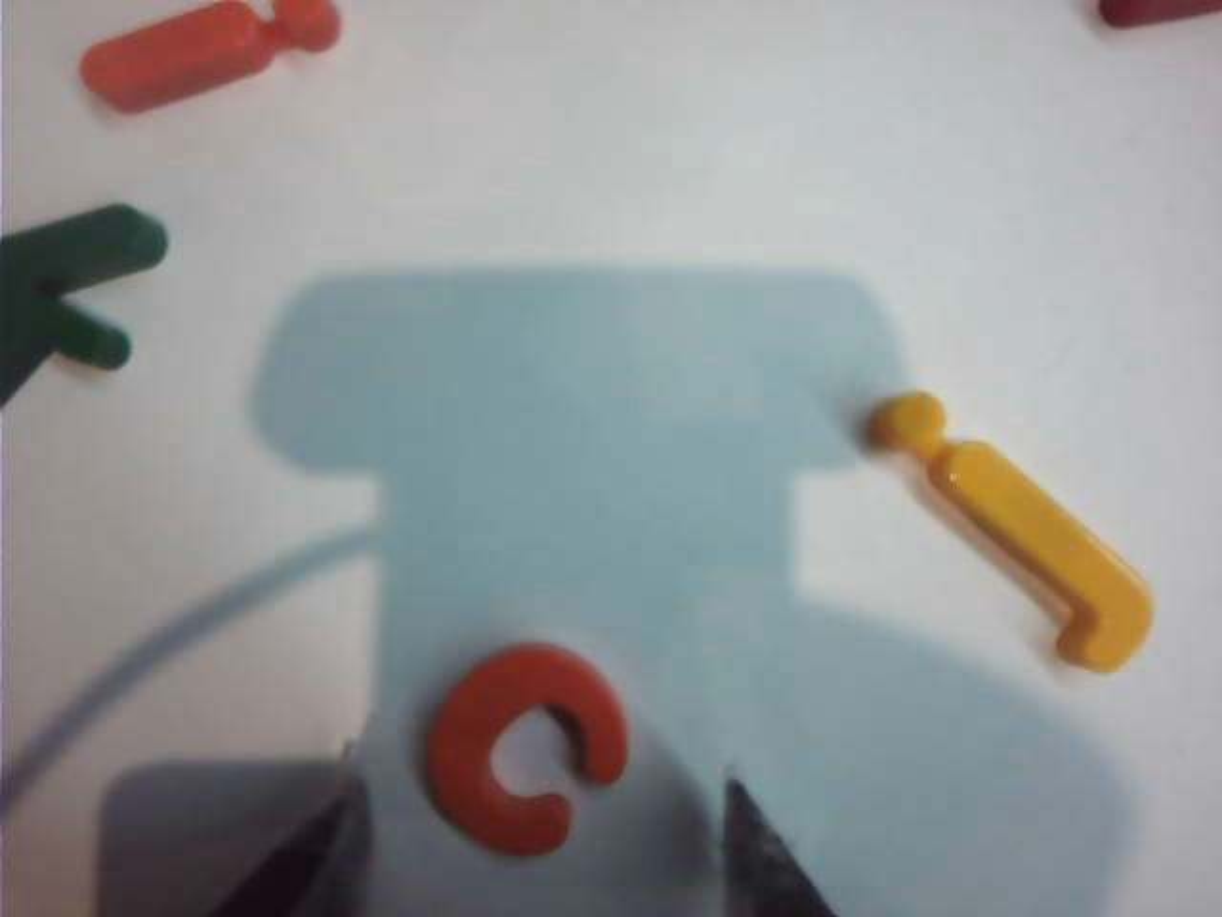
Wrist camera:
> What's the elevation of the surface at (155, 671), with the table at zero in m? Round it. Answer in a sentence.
Its height is 0.00 meters.
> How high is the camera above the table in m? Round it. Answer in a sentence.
It's 0.11 meters up.
